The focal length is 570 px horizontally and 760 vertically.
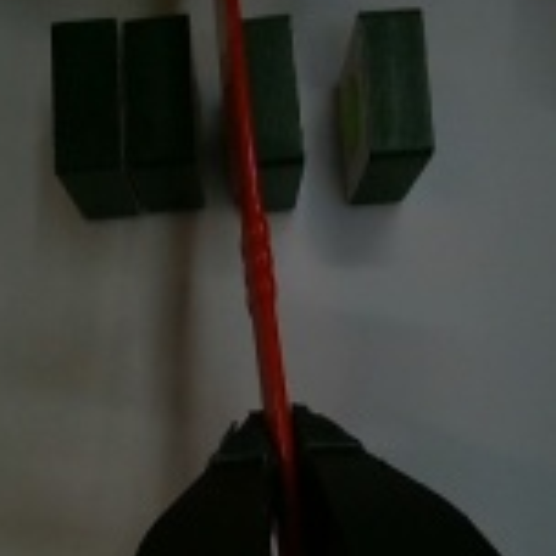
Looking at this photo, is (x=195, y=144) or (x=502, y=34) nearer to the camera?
(x=195, y=144)

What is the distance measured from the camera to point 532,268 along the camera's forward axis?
21.5 cm

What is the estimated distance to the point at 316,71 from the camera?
0.221 m

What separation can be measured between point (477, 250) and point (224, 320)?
0.095 meters

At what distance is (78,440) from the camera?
0.196 meters

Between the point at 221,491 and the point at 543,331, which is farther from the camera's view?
the point at 543,331

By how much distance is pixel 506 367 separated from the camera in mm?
209

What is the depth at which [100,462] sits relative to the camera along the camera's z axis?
19.5 cm

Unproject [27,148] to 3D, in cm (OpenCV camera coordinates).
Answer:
(-9.2, -3.6, 21.1)

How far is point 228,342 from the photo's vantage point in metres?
0.204

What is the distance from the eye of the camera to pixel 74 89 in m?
0.180

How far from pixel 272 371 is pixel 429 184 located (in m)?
0.118

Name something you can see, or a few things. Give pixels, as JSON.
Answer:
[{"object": "knife", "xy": [239, 140]}]

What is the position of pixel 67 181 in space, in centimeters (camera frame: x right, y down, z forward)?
(-6.6, -2.3, 17.9)

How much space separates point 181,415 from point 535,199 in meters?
0.145

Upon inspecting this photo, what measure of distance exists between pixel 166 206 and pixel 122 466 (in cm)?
7.0

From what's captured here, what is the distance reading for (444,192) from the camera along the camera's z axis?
0.714 feet

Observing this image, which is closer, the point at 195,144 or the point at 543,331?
the point at 195,144
